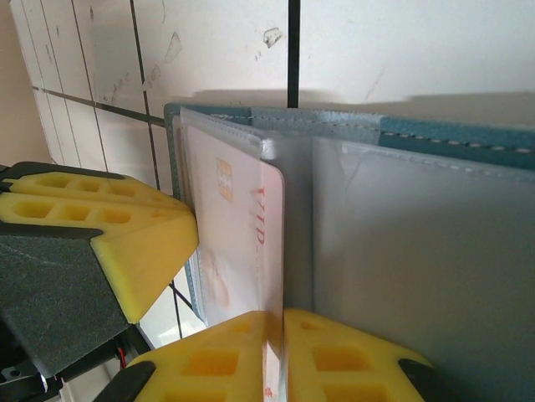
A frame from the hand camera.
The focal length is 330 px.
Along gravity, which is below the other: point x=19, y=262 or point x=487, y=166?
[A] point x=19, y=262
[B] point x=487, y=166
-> B
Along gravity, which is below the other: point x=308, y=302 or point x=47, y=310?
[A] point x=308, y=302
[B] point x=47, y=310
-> A
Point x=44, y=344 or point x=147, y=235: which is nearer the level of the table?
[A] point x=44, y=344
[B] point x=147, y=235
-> B
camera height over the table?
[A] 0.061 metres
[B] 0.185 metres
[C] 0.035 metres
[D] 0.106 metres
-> A
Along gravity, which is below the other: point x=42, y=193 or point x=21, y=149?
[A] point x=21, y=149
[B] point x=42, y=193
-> A
